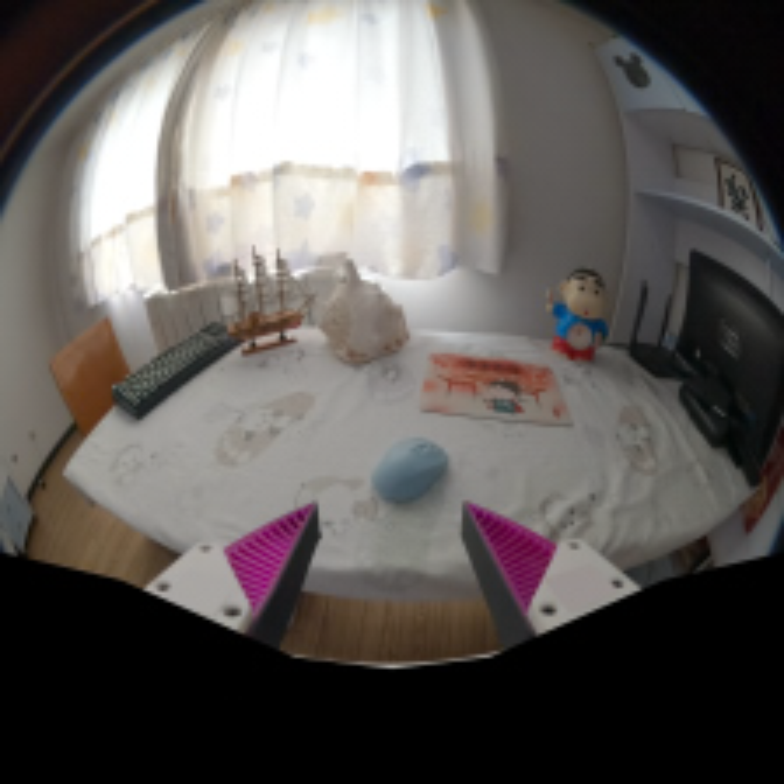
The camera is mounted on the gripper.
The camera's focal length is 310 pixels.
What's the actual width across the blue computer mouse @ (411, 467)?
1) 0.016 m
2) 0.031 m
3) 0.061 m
3) 0.061 m

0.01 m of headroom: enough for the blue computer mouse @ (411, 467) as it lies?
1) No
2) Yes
1) No

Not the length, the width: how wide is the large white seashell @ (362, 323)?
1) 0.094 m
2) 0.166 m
2) 0.166 m

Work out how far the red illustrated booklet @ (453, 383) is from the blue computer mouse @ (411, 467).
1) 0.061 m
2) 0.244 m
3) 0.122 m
2) 0.244 m

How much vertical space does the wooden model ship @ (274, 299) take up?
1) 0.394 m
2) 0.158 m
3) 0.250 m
2) 0.158 m

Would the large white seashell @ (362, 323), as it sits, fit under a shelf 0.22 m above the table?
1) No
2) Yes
2) Yes

